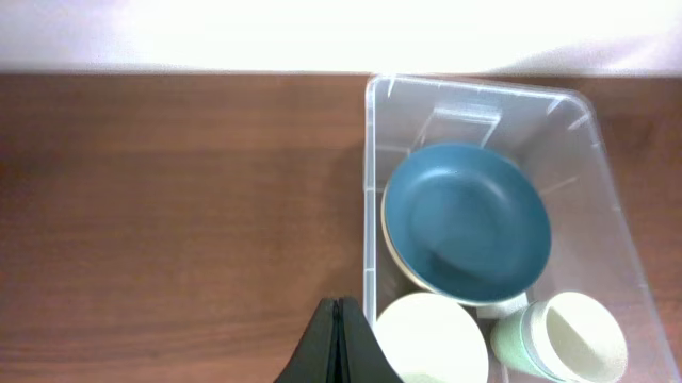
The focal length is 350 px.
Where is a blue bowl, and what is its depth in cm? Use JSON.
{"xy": [467, 230], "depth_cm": 46.1}
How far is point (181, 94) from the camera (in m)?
0.53
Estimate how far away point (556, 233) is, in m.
0.45
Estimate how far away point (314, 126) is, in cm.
53.2
